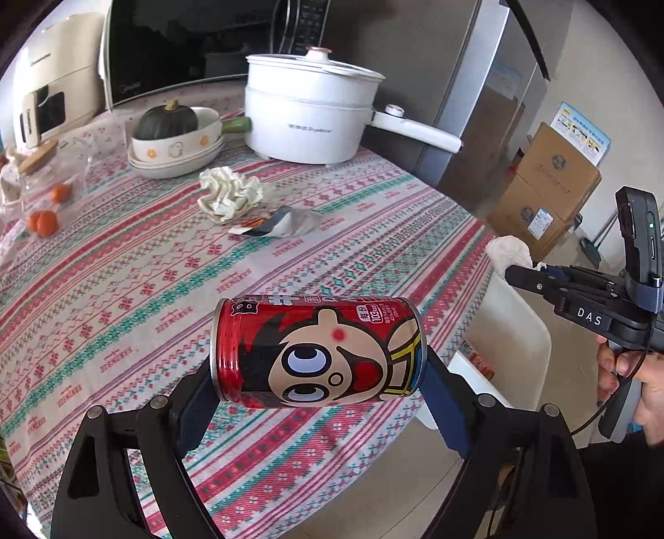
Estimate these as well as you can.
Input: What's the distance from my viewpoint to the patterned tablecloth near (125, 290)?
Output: 20.8 cm
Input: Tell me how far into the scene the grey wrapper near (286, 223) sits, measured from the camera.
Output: 25.6 cm
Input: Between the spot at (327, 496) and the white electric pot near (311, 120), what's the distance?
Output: 44.6 cm
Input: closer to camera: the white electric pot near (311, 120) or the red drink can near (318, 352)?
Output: the red drink can
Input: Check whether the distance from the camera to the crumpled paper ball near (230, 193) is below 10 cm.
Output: no
